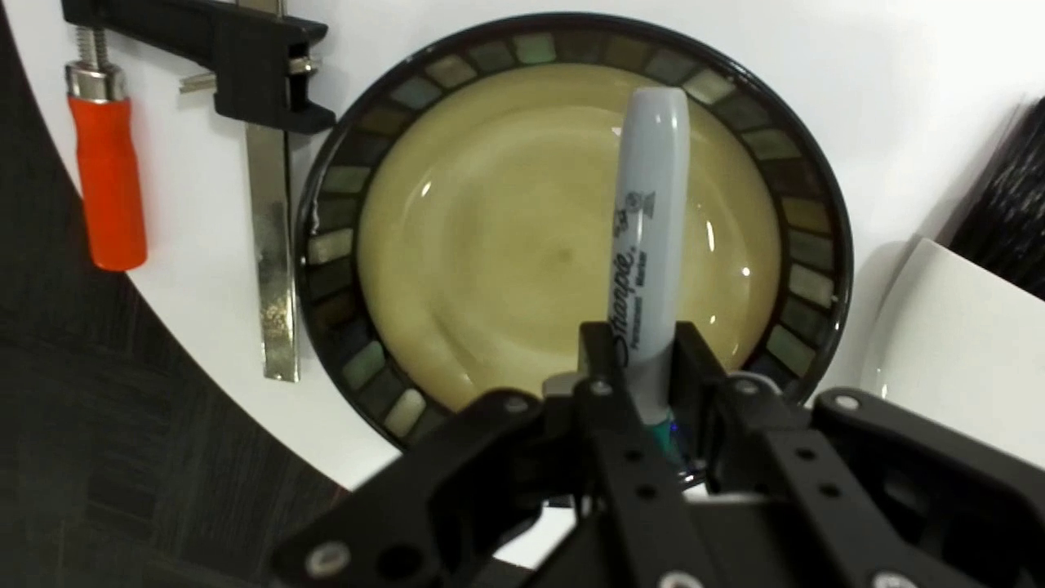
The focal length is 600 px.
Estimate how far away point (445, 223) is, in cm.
25.4
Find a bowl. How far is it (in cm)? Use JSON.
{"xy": [455, 213], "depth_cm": 25.2}
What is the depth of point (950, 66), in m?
0.222
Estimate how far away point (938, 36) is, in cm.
21.8
